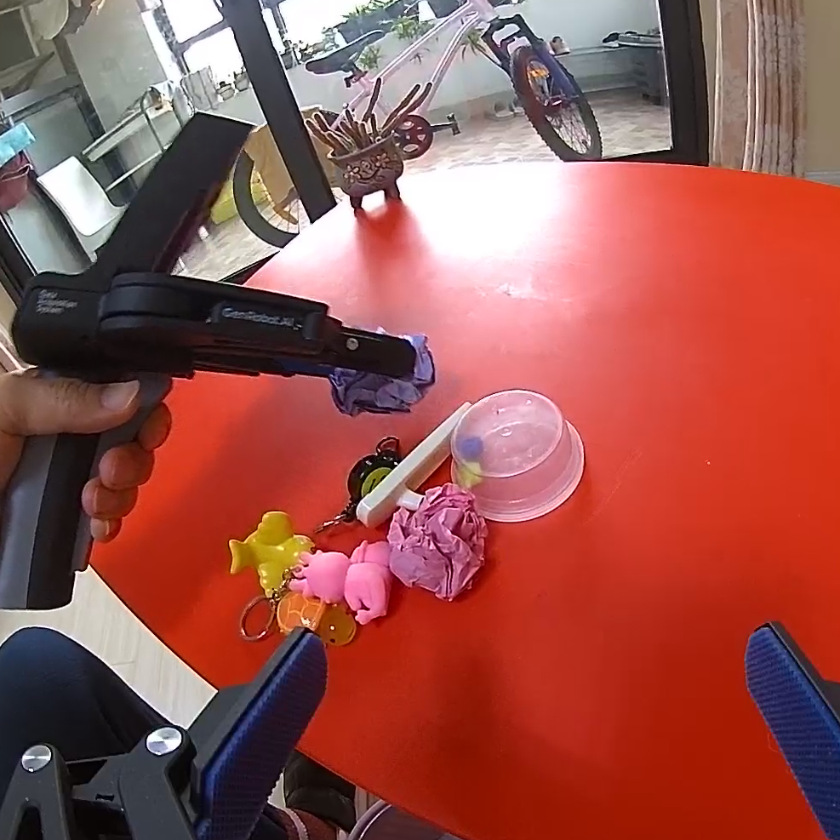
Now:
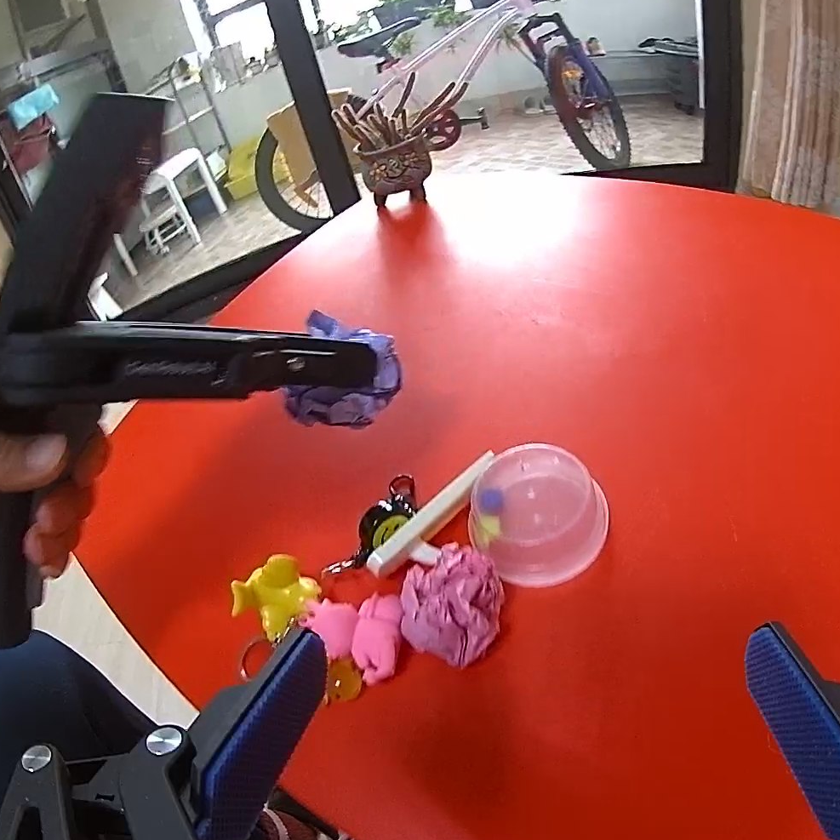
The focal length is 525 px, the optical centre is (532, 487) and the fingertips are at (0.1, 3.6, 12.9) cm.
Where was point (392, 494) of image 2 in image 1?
[379, 452]
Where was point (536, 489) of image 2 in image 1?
[513, 431]
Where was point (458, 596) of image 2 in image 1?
[440, 525]
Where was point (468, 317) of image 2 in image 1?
[444, 294]
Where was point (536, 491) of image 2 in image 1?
[513, 433]
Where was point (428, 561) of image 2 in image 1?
[413, 505]
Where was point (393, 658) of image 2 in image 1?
[384, 599]
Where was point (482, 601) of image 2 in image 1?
[465, 531]
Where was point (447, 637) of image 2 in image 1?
[432, 567]
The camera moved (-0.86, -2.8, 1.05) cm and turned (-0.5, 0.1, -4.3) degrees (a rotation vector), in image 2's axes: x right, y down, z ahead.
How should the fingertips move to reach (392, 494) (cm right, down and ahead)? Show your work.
Same point in image 1: (379, 452)
Lens distortion: small
With the camera's turn undone = (379, 452) rotated by (0.5, -0.1, 4.3) degrees = (381, 436)
Disparity in y = 436 - 494 = -58 px
Pixels from centre = 436 - 487 = -51 px
Depth = (focal length · move down - pixels from centre · move ahead) / disparity = (525 · (-2.8) - (-51) · 1.05) / (-58) = (-1470 - (-53.55)) / (-58) = -1416.45 / (-58) = 24.4 cm
Right of the camera ≈ -6.7 cm
Down from the camera ≈ 0.3 cm
From the fingertips = (right, down, depth) - fingertips = (-6.7, 0.3, 24.4) - (0.1, 3.6, 12.9) = (-6.8, -3.3, 11.5) cm
Between the fingers? no
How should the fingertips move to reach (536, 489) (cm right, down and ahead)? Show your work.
Same point in image 1: (513, 431)
Lens distortion: small
With the camera's turn undone = (513, 431) rotated by (0.5, -0.1, 4.3) degrees = (516, 425)
Disparity in y = 425 - 489 = -64 px
Pixels from centre = 425 - 487 = -62 px
Depth = (focal length · move down - pixels from centre · move ahead) / disparity = (525 · (-2.8) - (-62) · 1.05) / (-64) = (-1470 - (-65.1)) / (-64) = -1404.9 / (-64) = 22.0 cm
Right of the camera = (x - centre x) · depth / focal length = (536 - 532) · 22.0 / 525 = 0.2 cm
Down from the camera = (y - centre y) · depth / focal length = (489 - 487) · 22.0 / 525 = 0.1 cm
From the fingertips = (right, down, depth) - fingertips = (0.2, 0.1, 22.0) - (0.1, 3.6, 12.9) = (0.1, -3.5, 9.1) cm
Between the fingers? no
